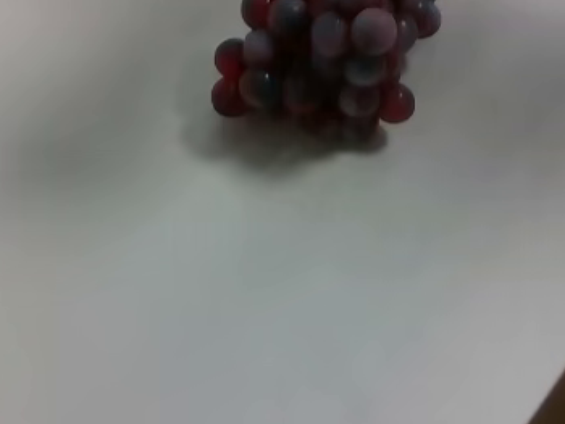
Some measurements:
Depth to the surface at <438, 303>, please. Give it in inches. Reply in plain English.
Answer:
Measured from the camera, the surface at <438, 303> is 16.2in away.
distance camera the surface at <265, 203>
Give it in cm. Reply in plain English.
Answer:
Seen from the camera, the surface at <265, 203> lies at a depth of 43.6cm.
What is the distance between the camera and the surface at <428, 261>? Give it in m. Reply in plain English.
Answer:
Relative to the camera, the surface at <428, 261> sits at a depth of 0.423m.
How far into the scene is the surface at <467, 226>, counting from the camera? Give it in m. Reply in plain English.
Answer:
Measured from the camera, the surface at <467, 226> is 0.434m away.
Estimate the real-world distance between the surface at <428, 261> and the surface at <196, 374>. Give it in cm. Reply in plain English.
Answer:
A string stretched from the surface at <428, 261> to the surface at <196, 374> would measure 11.1cm.
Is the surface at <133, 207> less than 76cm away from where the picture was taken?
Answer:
Yes.
